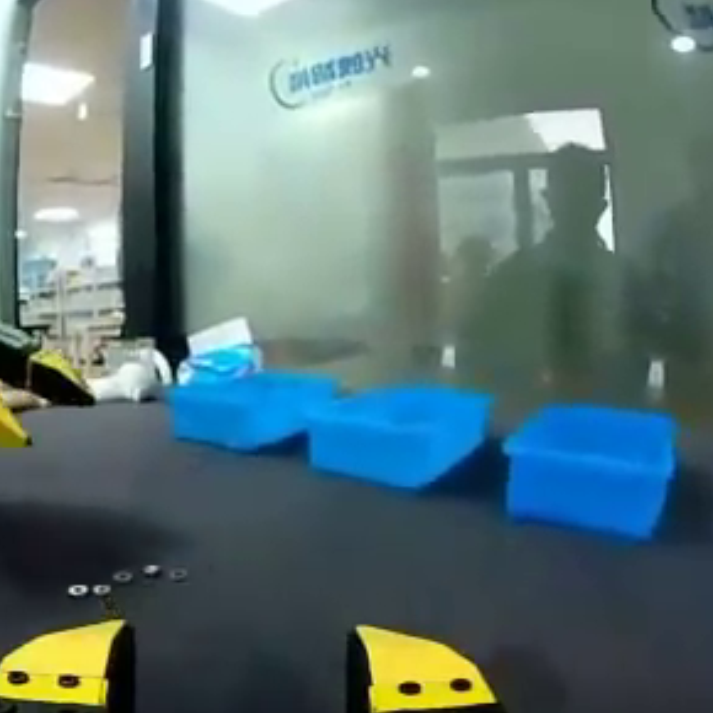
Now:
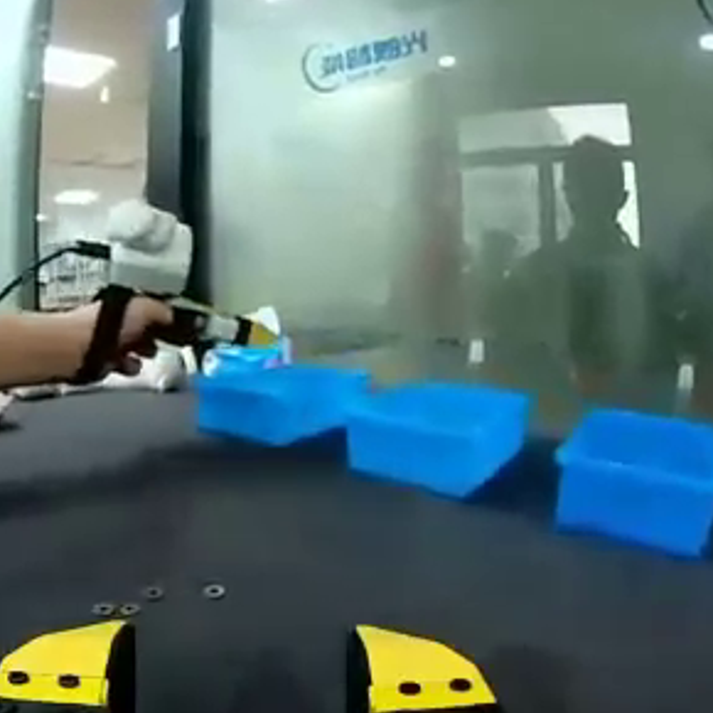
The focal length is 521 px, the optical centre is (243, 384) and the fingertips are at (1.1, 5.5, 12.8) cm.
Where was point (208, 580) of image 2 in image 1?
[191, 581]
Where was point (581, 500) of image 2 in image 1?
[530, 488]
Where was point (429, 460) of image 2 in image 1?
[386, 458]
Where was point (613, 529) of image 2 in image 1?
[562, 516]
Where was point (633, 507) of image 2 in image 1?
[582, 494]
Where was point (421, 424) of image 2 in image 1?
[381, 424]
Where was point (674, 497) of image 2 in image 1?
[623, 483]
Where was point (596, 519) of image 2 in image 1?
[545, 507]
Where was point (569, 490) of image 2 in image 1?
[517, 479]
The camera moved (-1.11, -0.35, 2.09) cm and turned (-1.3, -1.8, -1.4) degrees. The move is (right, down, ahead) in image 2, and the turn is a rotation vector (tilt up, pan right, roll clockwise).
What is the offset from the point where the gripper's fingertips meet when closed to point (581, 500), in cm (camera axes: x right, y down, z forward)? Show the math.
Match in image 1: (530, 488)
Lens distortion: too large to triangulate
Depth ≈ 27.2 cm
Right of the camera ≈ 21.3 cm
Down from the camera ≈ 7.3 cm
Offset = (right, down, depth) − fingertips = (21.3, 7.3, 27.2) − (1.1, 5.5, 12.8) = (20.2, 1.8, 14.4) cm
Would the fingertips close on that exact spot? no
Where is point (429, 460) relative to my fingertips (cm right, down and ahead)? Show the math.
Match in image 1: (386, 458)
Lens distortion: too large to triangulate
Depth ≈ 36.1 cm
Right of the camera ≈ 13.6 cm
Down from the camera ≈ 5.6 cm
Offset = (right, down, depth) − fingertips = (13.6, 5.6, 36.1) − (1.1, 5.5, 12.8) = (12.5, 0.1, 23.3) cm
Would the fingertips close on that exact spot? no
